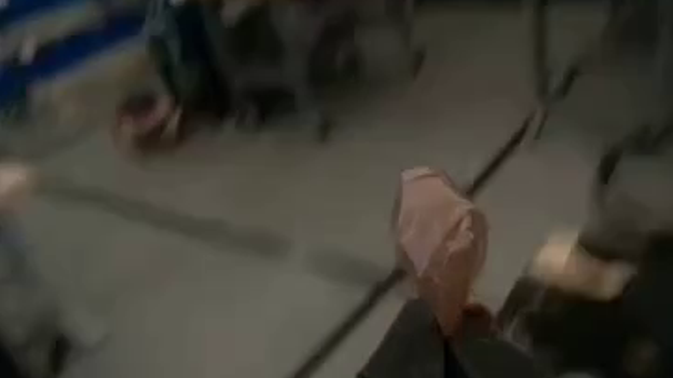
* **the spot at pixel (237, 30) camera range:** 3.95 m
* **the spot at pixel (321, 75) to the spot at pixel (381, 332) dist:** 3.03 m
* **farther from viewpoint the spot at pixel (269, 256) vs the spot at pixel (381, 332):** The spot at pixel (269, 256)
